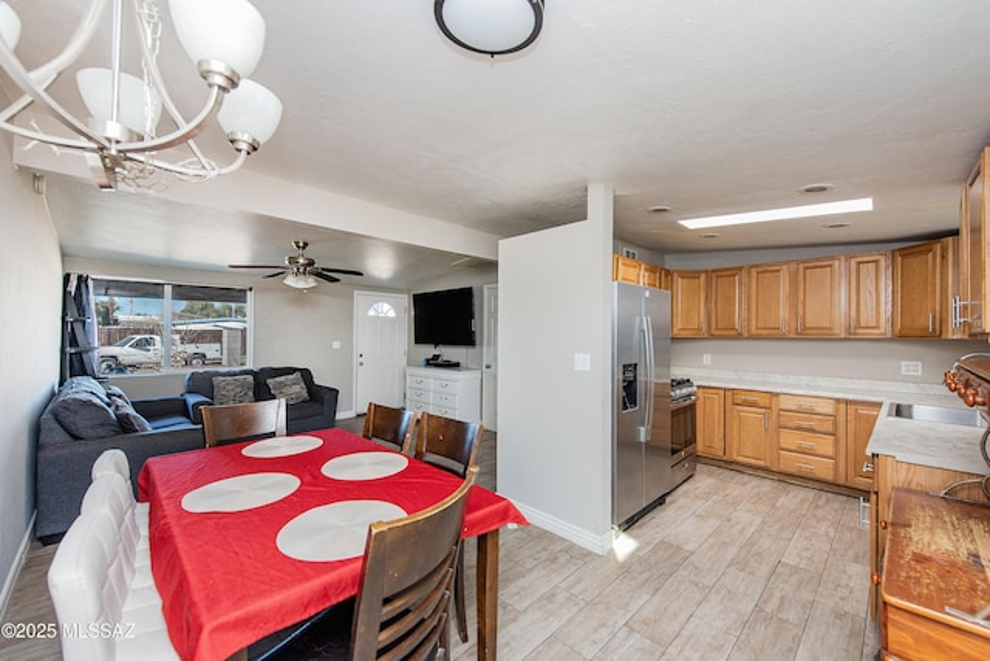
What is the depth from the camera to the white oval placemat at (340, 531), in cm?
121.5
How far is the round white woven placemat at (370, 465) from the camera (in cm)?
178.8
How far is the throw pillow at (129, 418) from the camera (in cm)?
302.9
